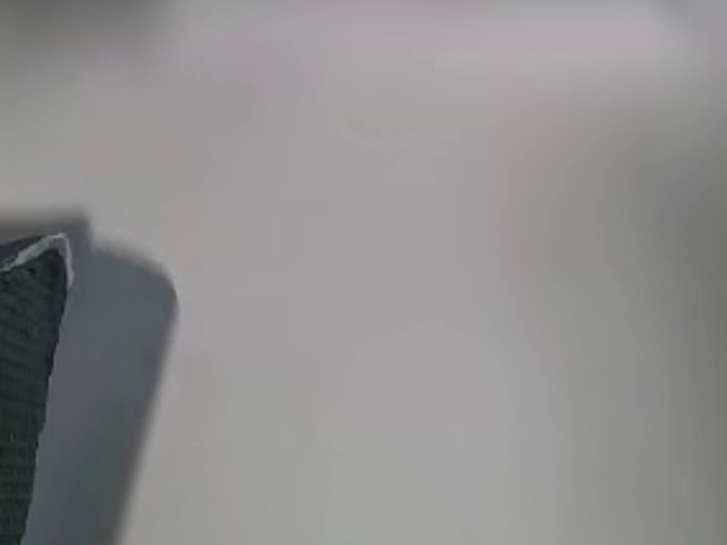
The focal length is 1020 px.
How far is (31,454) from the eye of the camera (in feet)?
0.30

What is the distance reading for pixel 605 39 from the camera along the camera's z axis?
0.988 feet

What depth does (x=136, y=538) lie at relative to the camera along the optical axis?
0.614ft

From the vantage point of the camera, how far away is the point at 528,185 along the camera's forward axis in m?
0.26

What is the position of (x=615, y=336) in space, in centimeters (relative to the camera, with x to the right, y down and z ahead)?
(5.4, 1.3, 22.1)

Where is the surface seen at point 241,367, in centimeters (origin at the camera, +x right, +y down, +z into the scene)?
(-2.6, 1.9, 21.4)

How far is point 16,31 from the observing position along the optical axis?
302mm

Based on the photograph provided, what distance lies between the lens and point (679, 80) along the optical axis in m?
0.29

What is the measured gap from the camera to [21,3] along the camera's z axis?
312 mm

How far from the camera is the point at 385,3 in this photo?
313mm

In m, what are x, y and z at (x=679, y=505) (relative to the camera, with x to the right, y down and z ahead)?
(0.058, 0.043, 0.193)

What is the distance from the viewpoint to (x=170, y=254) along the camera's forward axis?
0.24m
